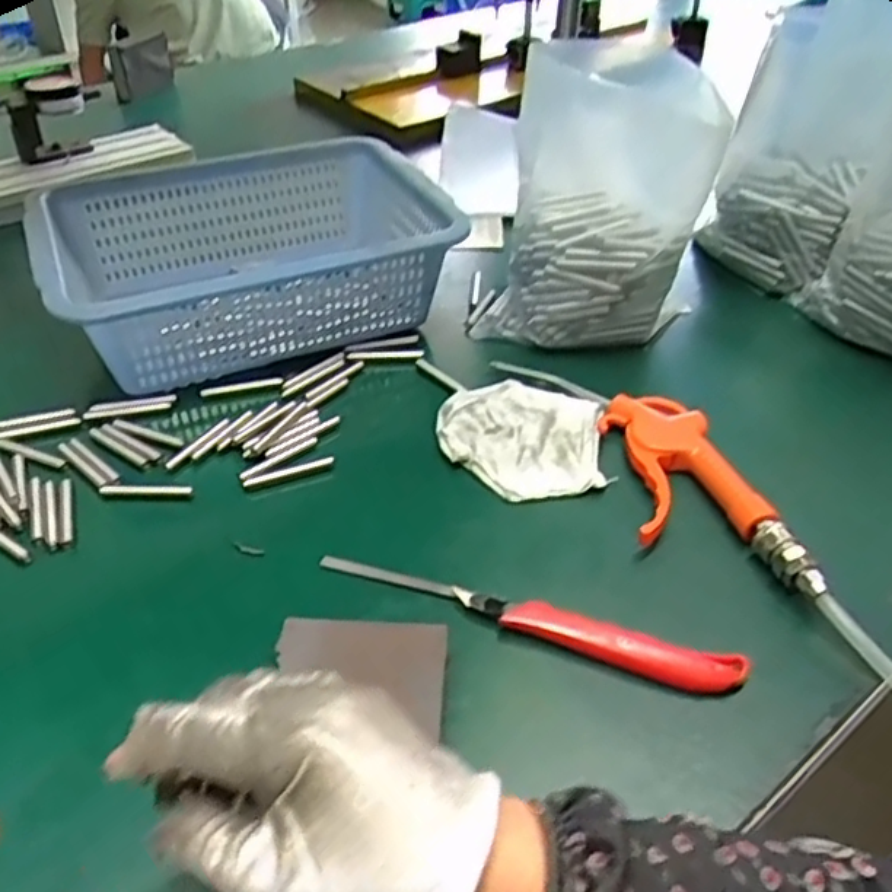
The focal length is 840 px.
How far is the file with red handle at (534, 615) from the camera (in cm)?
44.1
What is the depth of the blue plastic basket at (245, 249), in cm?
67.2
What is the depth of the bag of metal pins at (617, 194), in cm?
62.0
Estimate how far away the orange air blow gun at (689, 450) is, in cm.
51.1
